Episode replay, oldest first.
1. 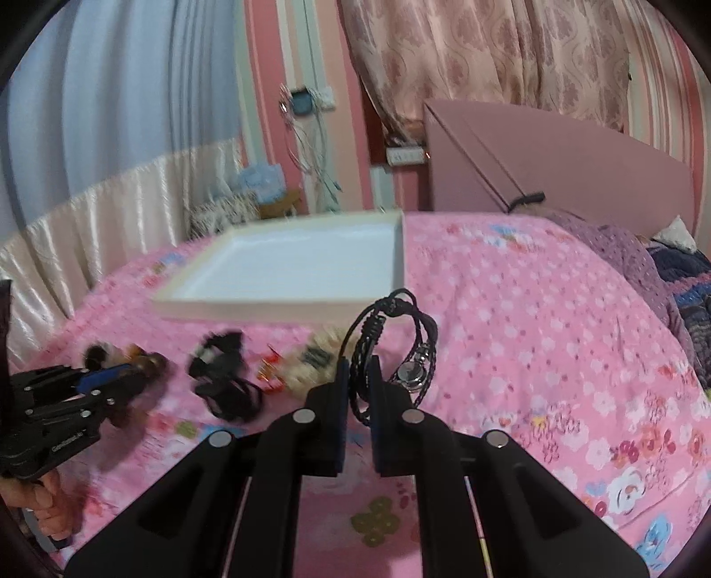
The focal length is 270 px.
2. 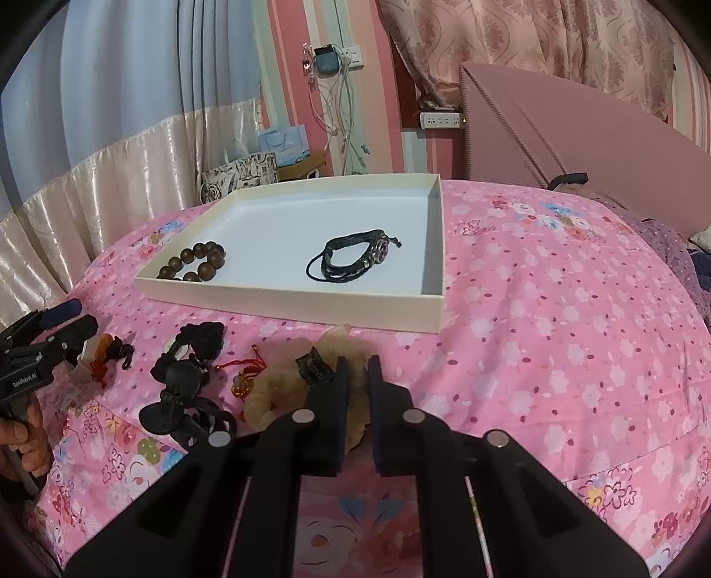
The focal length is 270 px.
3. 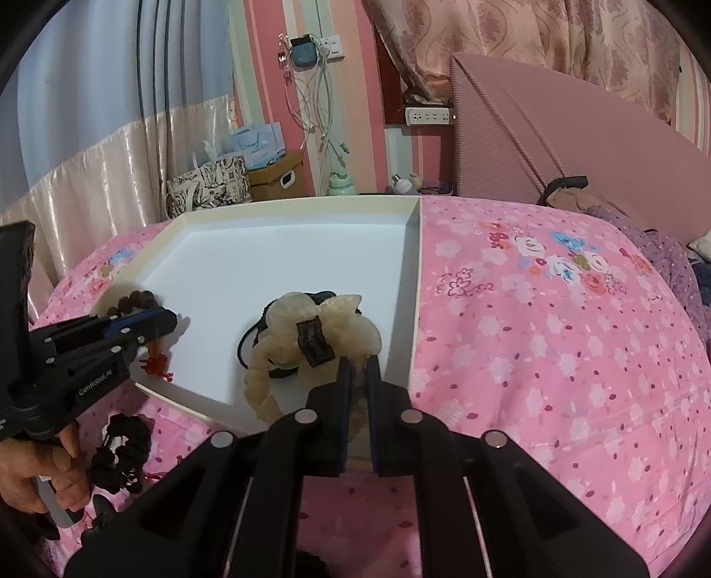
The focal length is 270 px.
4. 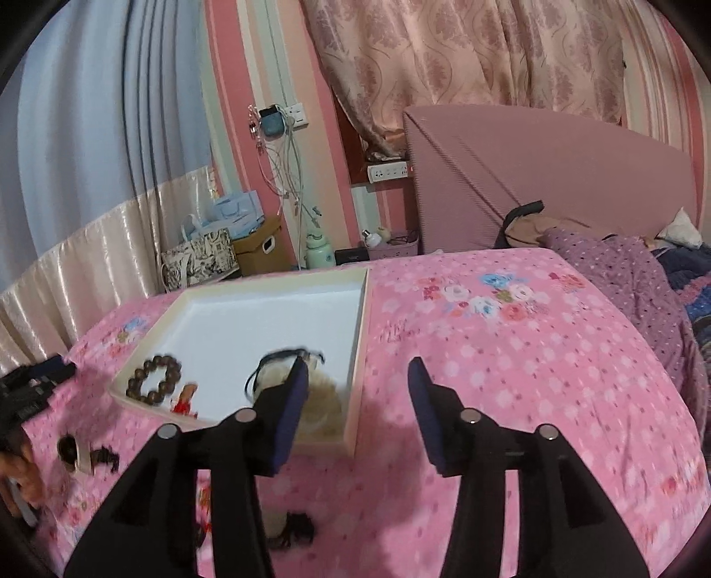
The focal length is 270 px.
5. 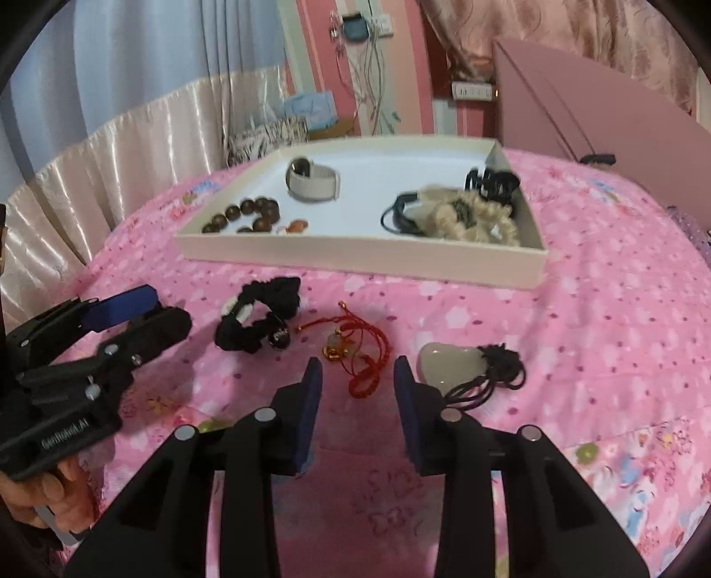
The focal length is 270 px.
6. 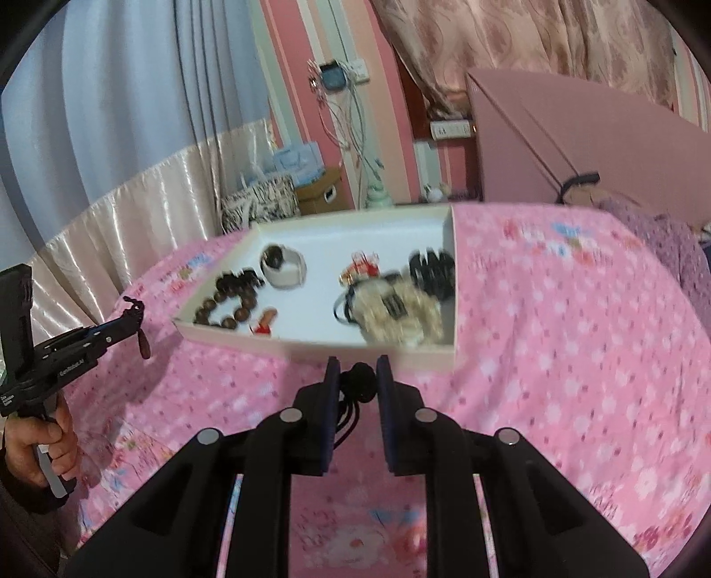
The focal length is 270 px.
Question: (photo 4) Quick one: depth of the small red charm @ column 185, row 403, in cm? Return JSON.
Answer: {"result_cm": 24.3}

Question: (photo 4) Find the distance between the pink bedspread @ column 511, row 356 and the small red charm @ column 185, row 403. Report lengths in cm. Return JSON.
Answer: {"result_cm": 34.5}

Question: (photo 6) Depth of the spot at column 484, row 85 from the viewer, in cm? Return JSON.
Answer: {"result_cm": 62.9}

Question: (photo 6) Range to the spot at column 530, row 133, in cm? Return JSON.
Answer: {"result_cm": 65.7}

